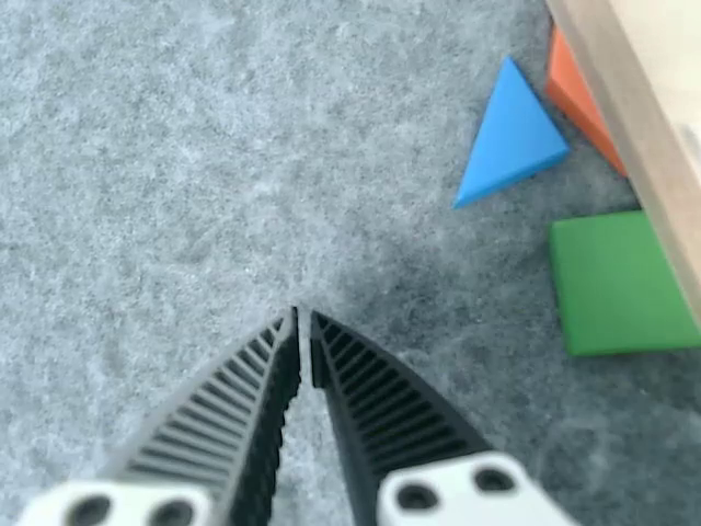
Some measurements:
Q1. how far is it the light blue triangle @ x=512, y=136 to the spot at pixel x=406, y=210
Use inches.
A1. Roughly 1.3 in

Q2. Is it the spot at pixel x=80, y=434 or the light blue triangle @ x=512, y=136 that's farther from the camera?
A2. The spot at pixel x=80, y=434

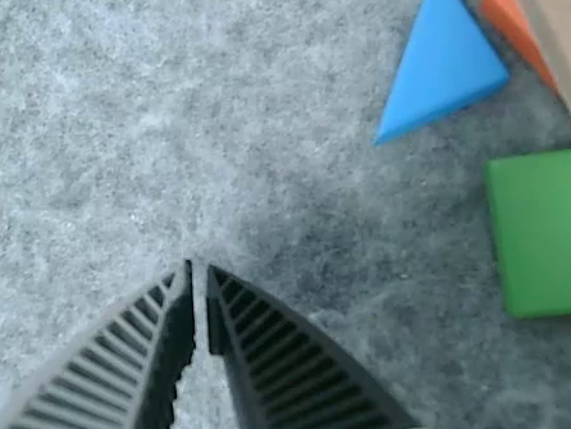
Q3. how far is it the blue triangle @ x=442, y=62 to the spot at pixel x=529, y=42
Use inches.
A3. Roughly 0.7 in

